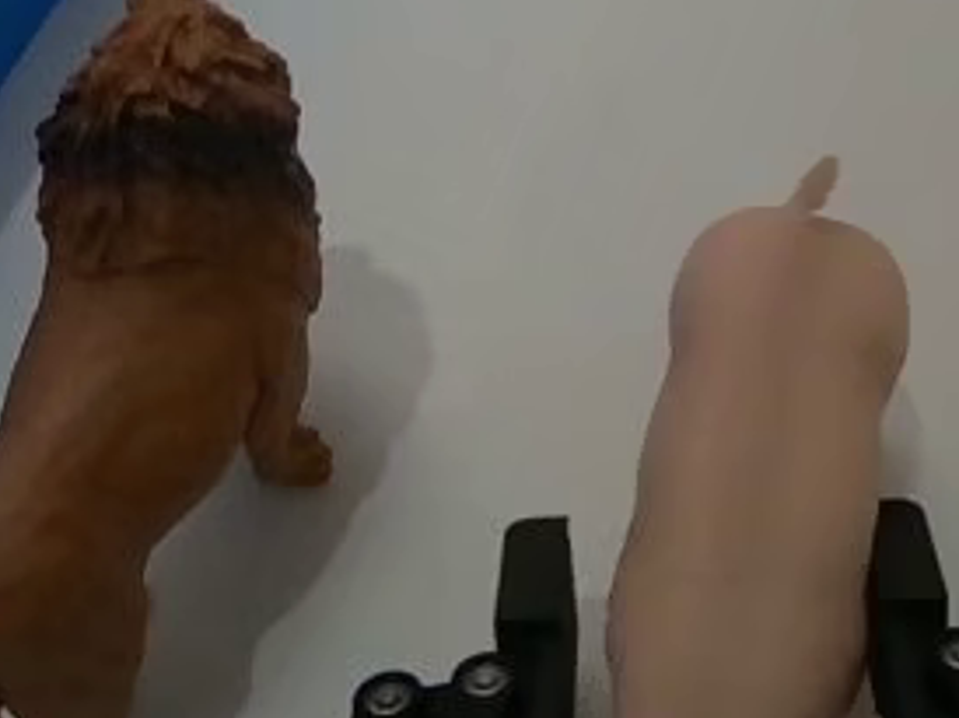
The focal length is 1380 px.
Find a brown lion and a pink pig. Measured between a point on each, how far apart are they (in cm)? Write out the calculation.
Brown lion: at (138, 422), depth ≈ 15.4 cm
Pink pig: at (768, 387), depth ≈ 16.5 cm
Offset across the image ≈ 7.1 cm
Depth offset = 16.5 - 15.4 = 1.1 cm
Total distance = sqrt(offset across the image^2 + depth offset^2) = sqrt(7.1^2 + 1.1^2) = 7.2 cm
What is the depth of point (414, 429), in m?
0.202
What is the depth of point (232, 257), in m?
0.159
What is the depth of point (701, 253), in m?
0.176
